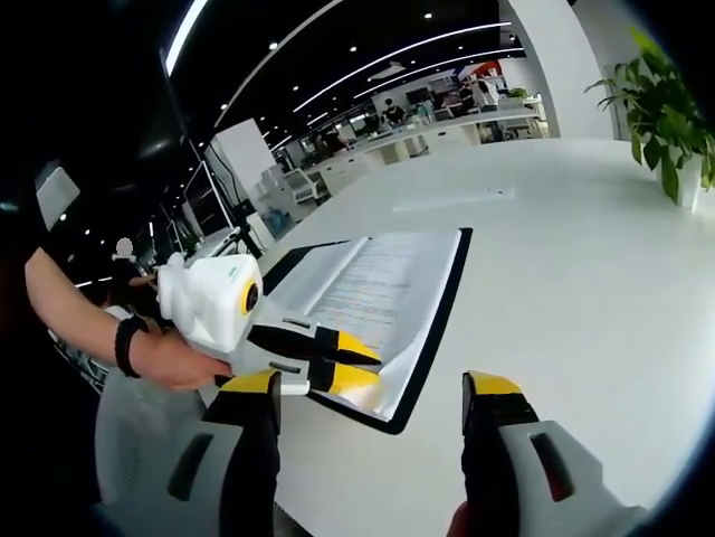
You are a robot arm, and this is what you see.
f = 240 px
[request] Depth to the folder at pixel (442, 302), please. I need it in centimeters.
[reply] 25.7 cm, roughly.
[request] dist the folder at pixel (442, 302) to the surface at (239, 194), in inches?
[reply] Looks like 186.3 in.
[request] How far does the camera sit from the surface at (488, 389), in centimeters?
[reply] About 6.7 cm.
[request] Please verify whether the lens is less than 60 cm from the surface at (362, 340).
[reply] yes
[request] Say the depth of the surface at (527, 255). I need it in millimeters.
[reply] 253 mm, roughly.
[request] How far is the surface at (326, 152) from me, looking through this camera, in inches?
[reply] 186.3 in, roughly.
